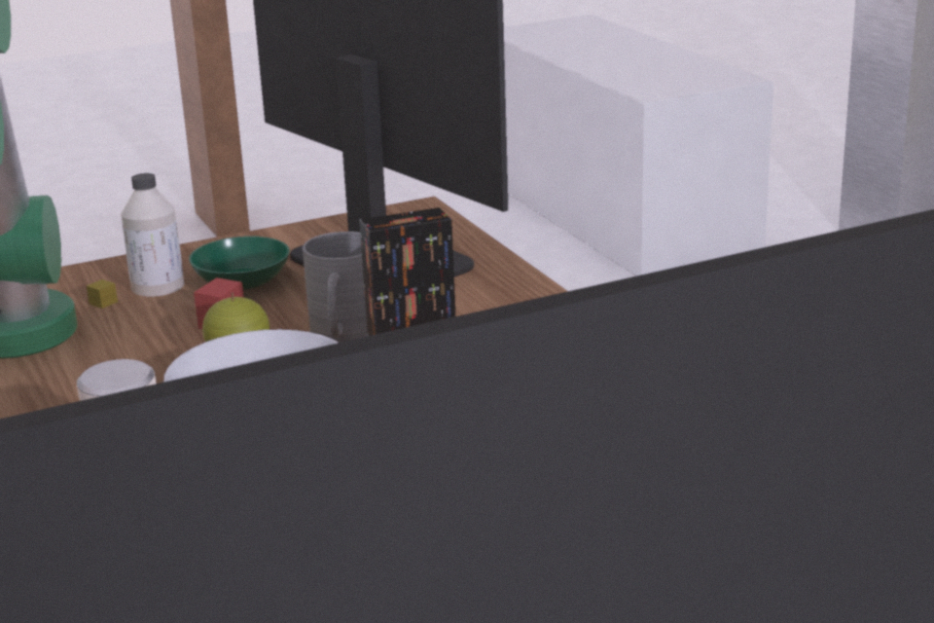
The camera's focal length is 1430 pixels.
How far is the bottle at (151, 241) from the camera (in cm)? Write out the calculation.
Actual size ~ 15.9 cm
Edges: (142, 173), (158, 295)
Apparent size = sqrt((158 - 142)**2 + (295 - 173)**2) = 123 px
Distance = focal length * actual size / apparent size = 1430 * 15.9 / 123 = 184.9 cm
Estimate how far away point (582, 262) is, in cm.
352.9
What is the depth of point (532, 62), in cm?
370.0
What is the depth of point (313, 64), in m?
1.899
